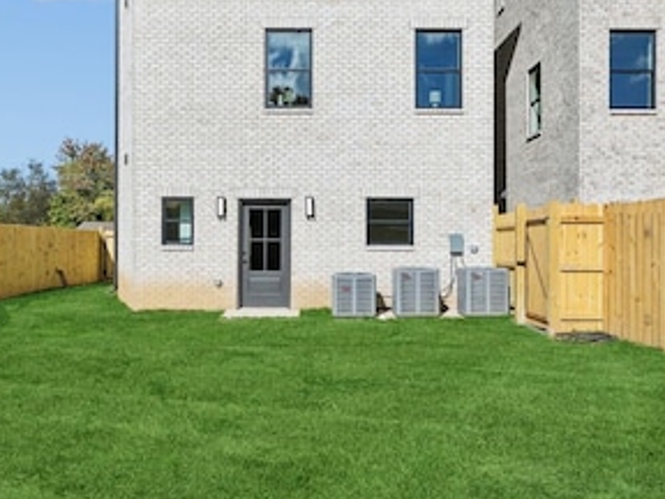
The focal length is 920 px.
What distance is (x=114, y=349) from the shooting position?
1174cm

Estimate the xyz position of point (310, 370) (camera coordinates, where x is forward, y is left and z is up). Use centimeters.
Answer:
(984, 23, -128)

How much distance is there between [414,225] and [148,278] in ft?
17.8

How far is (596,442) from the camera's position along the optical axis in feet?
21.3

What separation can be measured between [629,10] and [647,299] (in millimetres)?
7564

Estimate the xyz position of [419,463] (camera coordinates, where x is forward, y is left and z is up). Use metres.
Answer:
(5.95, -0.55, -1.35)

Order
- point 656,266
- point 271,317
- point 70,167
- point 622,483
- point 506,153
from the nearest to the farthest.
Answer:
1. point 622,483
2. point 656,266
3. point 271,317
4. point 506,153
5. point 70,167

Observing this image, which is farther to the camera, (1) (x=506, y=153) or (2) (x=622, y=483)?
(1) (x=506, y=153)

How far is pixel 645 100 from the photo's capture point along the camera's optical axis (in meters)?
17.2

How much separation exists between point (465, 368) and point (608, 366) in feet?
5.07

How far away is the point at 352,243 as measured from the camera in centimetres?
1839

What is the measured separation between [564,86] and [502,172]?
17.7ft

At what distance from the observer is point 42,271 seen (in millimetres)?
26560

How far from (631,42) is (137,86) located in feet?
31.8

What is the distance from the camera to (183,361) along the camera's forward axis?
35.0 ft

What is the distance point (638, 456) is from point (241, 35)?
14.0m

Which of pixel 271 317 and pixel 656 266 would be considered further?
pixel 271 317

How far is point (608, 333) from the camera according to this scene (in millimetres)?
12902

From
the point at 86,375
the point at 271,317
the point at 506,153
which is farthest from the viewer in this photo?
the point at 506,153

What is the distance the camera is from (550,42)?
18697mm

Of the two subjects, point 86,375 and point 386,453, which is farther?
point 86,375

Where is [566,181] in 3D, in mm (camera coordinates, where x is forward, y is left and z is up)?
(17658, -4523, 1323)

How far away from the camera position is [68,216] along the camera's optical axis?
228 feet
